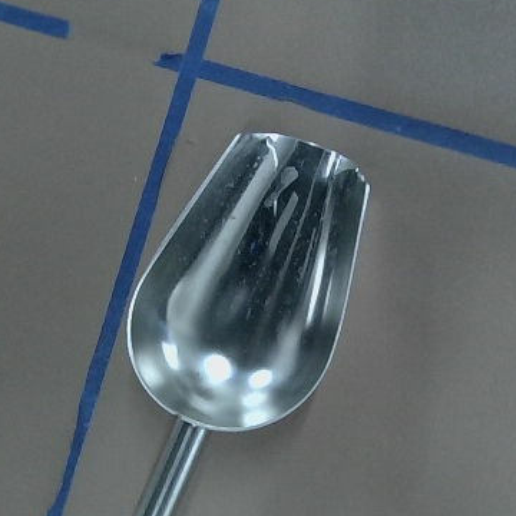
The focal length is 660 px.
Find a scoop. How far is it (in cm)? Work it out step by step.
Location: (241, 294)
Endpoints: (127, 325), (284, 415)
Apparent span = √((284 − 127)² + (415 − 325)²) = 181 px
Physical span ≈ 8.7 cm
Distance from the camera = focal length × physical span ÷ apparent span = 660 × 8.7 ÷ 181 = 31.7 cm
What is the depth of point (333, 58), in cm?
33.3
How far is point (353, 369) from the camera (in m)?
0.341
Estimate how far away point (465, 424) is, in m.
0.332
